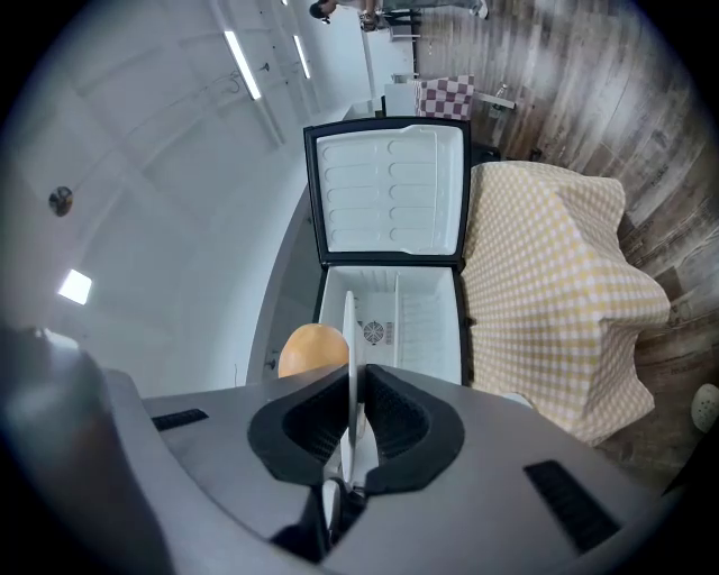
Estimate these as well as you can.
camera to the open fridge at (393, 315) distance pls
~70.3 cm

camera to the point at (240, 240) distance pls
~192.3 cm

camera to the point at (344, 201) distance pls
~46.3 cm

camera to the point at (426, 158) distance pls
~36.6 cm

camera to the point at (415, 188) distance pls
~41.0 cm

